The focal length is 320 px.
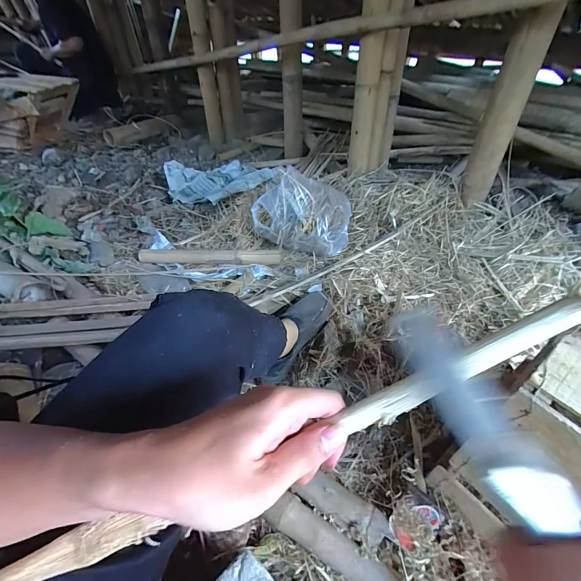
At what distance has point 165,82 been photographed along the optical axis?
2.172 meters

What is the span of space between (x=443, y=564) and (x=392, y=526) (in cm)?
8.4

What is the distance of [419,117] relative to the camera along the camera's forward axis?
5.157ft

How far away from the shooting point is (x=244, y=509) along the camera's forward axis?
0.165 meters

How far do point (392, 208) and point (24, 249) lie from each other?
3.720ft

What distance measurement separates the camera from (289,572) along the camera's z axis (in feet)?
1.546

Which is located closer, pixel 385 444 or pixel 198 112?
pixel 385 444

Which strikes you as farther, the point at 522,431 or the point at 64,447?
the point at 522,431

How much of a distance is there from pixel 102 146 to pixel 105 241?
0.961 m

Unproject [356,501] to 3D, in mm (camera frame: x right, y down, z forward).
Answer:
(105, 337, 503)

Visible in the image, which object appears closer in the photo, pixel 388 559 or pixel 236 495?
pixel 236 495

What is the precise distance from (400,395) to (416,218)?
0.981m

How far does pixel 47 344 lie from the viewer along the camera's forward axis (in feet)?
2.213

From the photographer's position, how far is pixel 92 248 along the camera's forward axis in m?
0.978

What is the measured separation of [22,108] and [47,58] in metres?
0.781

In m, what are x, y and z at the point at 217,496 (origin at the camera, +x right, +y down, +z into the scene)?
(-0.037, 0.106, 0.162)

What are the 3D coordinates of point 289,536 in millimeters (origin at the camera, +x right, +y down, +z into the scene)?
(-2, 379, 486)

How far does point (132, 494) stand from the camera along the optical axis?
0.164 m

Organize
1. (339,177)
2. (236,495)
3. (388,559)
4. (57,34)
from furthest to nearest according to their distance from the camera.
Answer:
(57,34) → (339,177) → (388,559) → (236,495)

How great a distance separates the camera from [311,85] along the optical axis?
2253 mm

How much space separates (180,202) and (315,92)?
4.956ft

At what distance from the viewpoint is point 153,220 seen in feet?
3.893

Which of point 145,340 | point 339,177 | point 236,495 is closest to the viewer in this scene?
point 236,495
